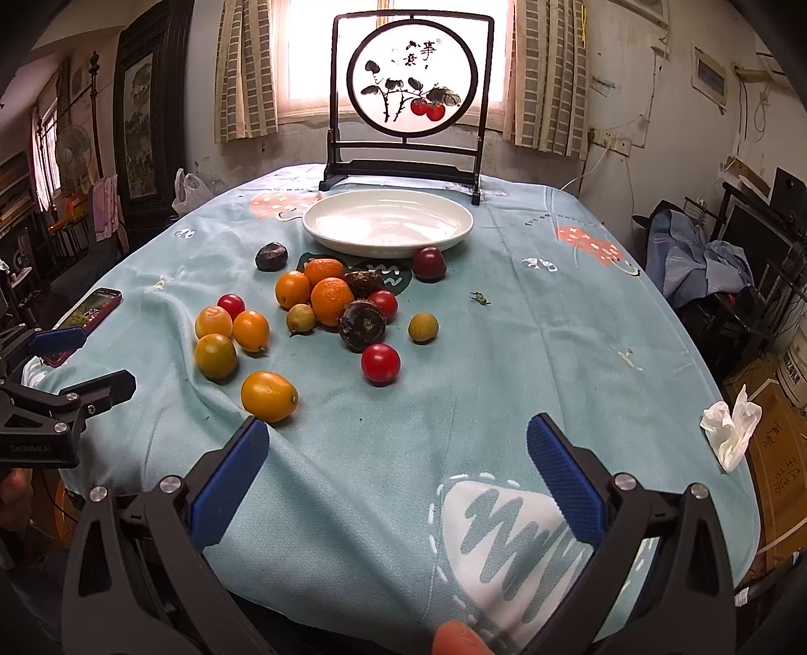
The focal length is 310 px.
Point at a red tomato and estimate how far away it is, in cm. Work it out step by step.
Pixel: (379, 360)
Endpoints: (381, 343), (381, 383)
Span in pixels = 383 − 343 = 40 px
Real span ≈ 3.0 cm
Depth = focal length × real span / span in pixels = 310 × 3.0 / 40 = 23.2 cm
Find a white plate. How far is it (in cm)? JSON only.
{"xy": [379, 223], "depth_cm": 47.4}
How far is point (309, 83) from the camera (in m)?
1.080
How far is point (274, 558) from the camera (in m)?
0.124
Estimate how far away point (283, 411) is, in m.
0.197
